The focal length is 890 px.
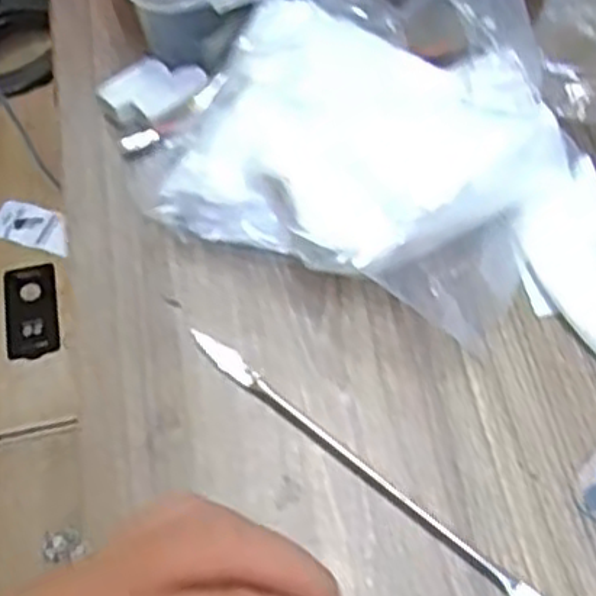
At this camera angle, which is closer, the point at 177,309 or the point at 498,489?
the point at 498,489

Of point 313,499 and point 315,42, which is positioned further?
point 315,42

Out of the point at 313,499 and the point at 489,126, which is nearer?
the point at 313,499

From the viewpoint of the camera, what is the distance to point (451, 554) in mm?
286

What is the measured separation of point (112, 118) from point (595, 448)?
0.242m

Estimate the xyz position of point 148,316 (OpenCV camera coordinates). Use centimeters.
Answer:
(-5.7, 0.7, 34.3)

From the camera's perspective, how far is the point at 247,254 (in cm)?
35.8

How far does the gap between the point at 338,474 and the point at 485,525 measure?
52 millimetres

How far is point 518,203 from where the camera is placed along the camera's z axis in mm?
351

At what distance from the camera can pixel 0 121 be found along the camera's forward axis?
144.3cm

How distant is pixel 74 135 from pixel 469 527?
9.47 inches

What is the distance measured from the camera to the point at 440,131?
0.321 meters

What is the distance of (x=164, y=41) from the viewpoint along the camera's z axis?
39.7 cm

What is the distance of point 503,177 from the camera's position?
331mm

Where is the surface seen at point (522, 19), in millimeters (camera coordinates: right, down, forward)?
(92, -113, 365)

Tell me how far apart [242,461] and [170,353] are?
0.054 meters

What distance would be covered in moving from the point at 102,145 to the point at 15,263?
94.8 cm

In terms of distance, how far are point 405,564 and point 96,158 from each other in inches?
8.49

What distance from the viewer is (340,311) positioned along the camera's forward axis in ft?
1.116

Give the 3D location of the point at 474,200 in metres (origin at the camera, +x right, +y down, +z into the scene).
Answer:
(0.065, -0.036, 0.326)

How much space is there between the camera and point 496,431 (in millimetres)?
311
